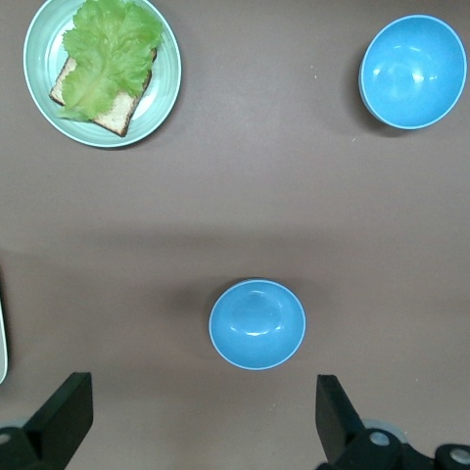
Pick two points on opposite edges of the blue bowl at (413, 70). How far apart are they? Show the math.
Physical size ≈ 13.1 cm
Edges: (366, 53), (461, 91)
Size in the image = √((461 − 366)² + (91 − 53)²) = 102 px
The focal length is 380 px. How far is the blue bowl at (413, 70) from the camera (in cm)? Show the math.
Depth = focal length × physical size ÷ size in the image = 380 × 13.1 ÷ 102 = 48.8 cm
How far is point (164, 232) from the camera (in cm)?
54.9
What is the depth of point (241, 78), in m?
0.51
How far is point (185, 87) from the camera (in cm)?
51.1
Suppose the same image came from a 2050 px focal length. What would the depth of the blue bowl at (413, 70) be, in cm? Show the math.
Depth = focal length × physical size ÷ size in the image = 2050 × 13.1 ÷ 102 = 263.3 cm
